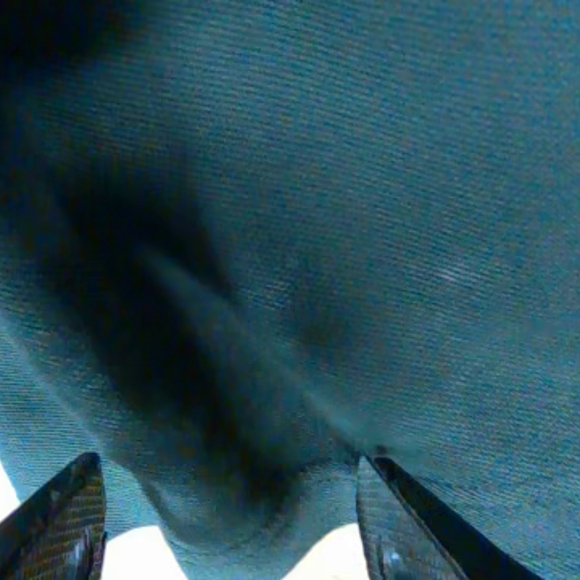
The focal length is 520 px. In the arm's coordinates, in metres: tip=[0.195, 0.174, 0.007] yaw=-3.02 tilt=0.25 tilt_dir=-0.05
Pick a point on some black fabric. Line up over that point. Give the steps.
Black fabric: pixel (268, 236)
Spot straight below the gripper: (266, 412)
Error right in the image ~ 0.000 m
Error up in the image ~ 0.041 m
Image right, in the arm's axes = (cos(yaw), sin(yaw)) = (cos(-3.02), sin(-3.02)) = (-0.993, -0.121)
Image up, in the arm's axes = (-sin(yaw), cos(yaw)) = (0.121, -0.993)
Move = error right * image right + error up * image up = 0.000 * (-0.993, -0.121) + 0.041 * (0.121, -0.993) = (0.005, -0.041) m
Goal = tip + move = (0.195, 0.174) + (0.005, -0.041) = (0.200, 0.133) m
Length of the move = sqrt(0.005**2 + (-0.041)**2) = 0.041 m
Lined up before moving (within 0.02 m)? 0.041 >= 0.02, so no
